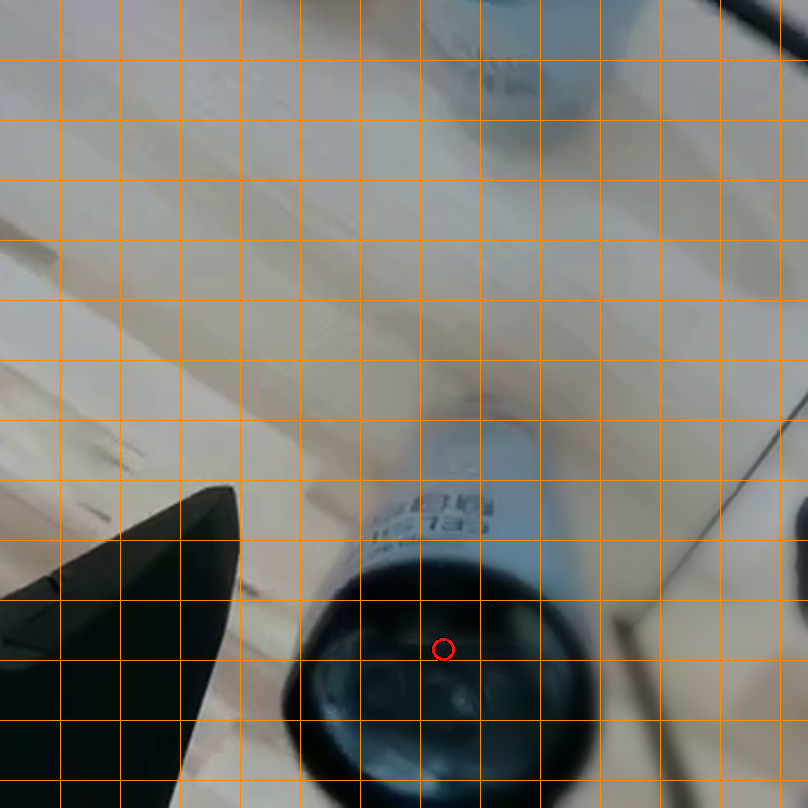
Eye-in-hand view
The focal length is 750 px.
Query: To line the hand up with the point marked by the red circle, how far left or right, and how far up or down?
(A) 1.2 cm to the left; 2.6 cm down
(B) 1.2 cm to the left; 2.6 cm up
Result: A
